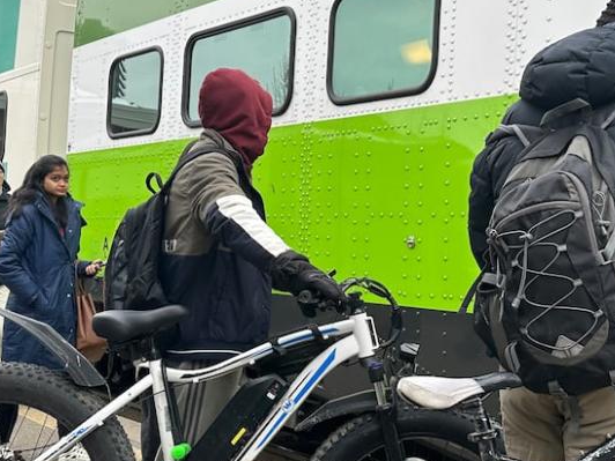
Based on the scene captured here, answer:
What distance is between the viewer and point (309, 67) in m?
5.61

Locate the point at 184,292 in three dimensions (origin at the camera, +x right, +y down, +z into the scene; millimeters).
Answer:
(-386, 197, 3534)

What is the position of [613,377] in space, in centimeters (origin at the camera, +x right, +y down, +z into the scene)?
(64, 31, 229)

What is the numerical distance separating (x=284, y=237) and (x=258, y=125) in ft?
6.78

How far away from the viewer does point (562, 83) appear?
236 centimetres

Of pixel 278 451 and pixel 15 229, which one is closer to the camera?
pixel 15 229

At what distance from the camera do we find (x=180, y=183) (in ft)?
11.4

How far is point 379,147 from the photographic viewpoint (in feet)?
16.6

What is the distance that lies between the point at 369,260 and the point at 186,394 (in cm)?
178

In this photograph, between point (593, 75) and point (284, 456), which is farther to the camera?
point (284, 456)

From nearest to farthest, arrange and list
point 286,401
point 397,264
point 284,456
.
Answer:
point 286,401, point 397,264, point 284,456

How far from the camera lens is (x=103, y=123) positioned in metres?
7.84

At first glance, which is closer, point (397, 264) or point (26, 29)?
point (397, 264)

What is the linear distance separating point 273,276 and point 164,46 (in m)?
4.19

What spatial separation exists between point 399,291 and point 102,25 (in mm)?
4051

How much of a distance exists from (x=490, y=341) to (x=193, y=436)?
4.27 feet

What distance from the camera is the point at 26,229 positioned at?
559 cm

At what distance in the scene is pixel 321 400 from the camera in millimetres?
5921

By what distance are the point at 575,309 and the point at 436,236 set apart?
2.49 metres

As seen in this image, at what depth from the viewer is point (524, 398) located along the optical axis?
2.66 meters

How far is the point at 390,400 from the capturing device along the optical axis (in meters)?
3.12

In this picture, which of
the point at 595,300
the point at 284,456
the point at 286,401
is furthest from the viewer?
the point at 284,456

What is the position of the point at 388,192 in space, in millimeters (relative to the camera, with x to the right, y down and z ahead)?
(368, -171, 4983)
